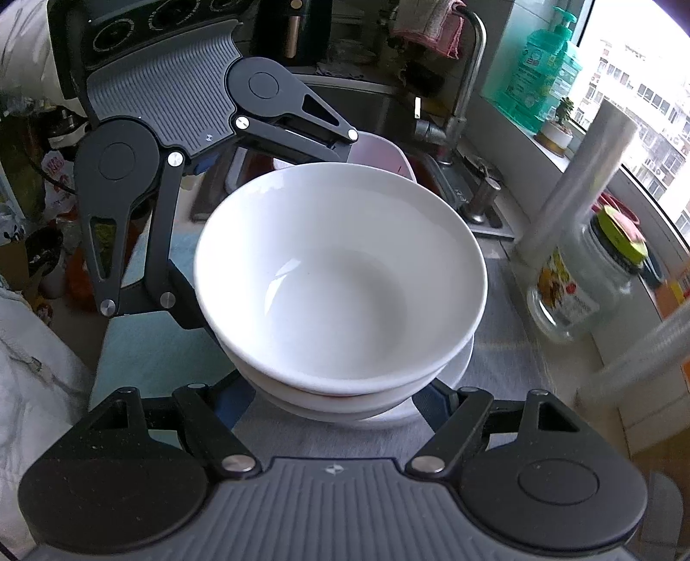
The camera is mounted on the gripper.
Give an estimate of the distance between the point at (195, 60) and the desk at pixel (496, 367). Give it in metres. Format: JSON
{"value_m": 0.328}

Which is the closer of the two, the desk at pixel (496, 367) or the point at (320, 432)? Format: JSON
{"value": "point at (320, 432)"}

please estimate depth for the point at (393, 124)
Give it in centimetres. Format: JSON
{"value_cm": 76.3}

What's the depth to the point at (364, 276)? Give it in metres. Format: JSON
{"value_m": 0.150}

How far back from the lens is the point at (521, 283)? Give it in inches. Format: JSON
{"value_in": 13.7}

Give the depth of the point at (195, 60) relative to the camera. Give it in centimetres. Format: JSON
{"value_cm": 11.7}

